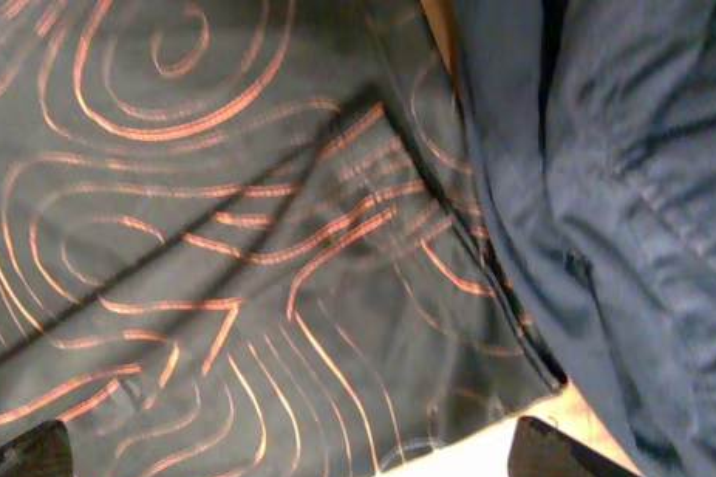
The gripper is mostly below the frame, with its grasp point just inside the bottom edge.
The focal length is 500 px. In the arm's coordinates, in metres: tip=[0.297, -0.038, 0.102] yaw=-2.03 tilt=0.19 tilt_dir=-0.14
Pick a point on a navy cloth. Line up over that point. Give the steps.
Navy cloth: at (625, 92)
Spot straight below the gripper: (304, 291)
Error right in the picture ≈ 0.103 m
Error up in the picture ≈ 0.076 m
Picture right, in the arm's axes = (cos(yaw), sin(yaw)) = (cos(-2.03), sin(-2.03)) = (-0.443, -0.896)
Picture up, in the arm's axes = (-sin(yaw), cos(yaw)) = (0.896, -0.443)
Move = error right × picture right + error up × picture up = 0.103 × (-0.443, -0.896) + 0.076 × (0.896, -0.443) = (0.022, -0.126) m
Goal = tip + move = (0.297, -0.038) + (0.022, -0.126) = (0.319, -0.164) m
Distance to move = √(0.022² + (-0.126)²) = 0.128 m
Already lined up (within 0.02 m)? 0.128 ≥ 0.02, so no
